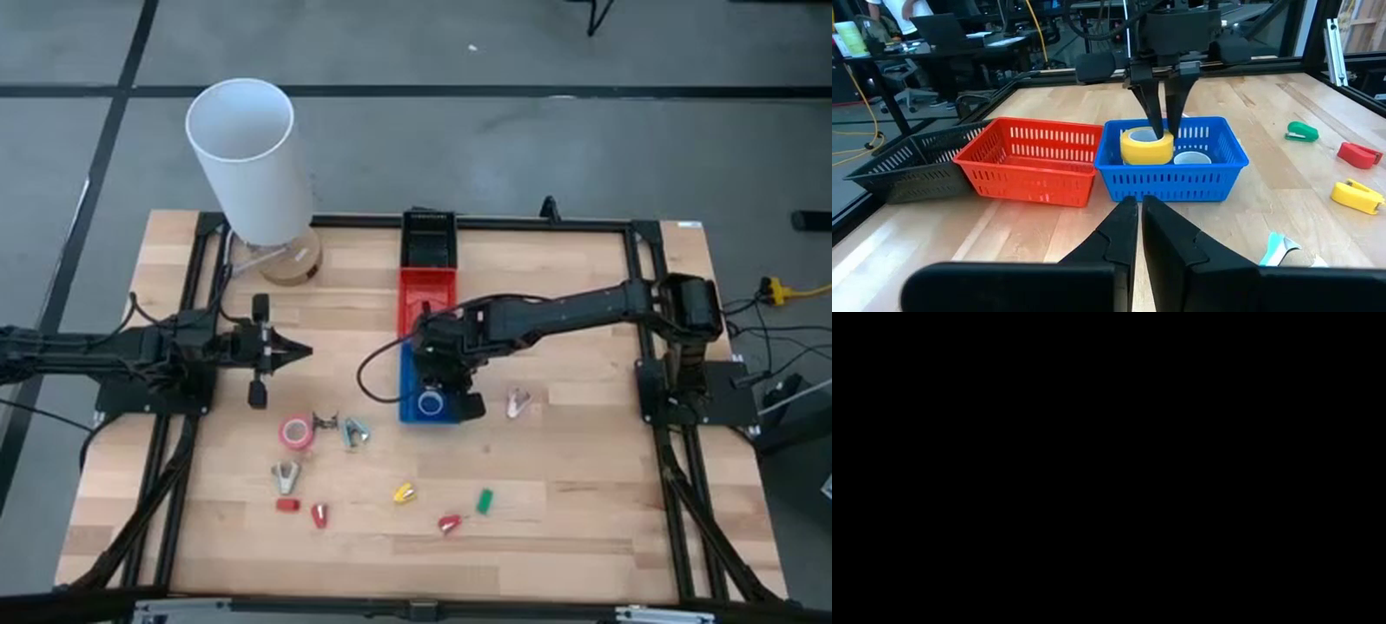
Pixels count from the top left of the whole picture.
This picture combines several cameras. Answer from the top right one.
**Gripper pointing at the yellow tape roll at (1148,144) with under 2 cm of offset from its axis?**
No

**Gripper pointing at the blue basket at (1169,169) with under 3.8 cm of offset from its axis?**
No

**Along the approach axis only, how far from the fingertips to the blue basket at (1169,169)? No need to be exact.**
The forward distance from the fingertips along the gripper's axis to the blue basket at (1169,169) is 16 cm.

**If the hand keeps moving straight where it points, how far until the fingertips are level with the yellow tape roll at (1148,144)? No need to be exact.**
Counting only the direction the gripper points, the yellow tape roll at (1148,144) is ahead of the jaw tips by 22 cm.

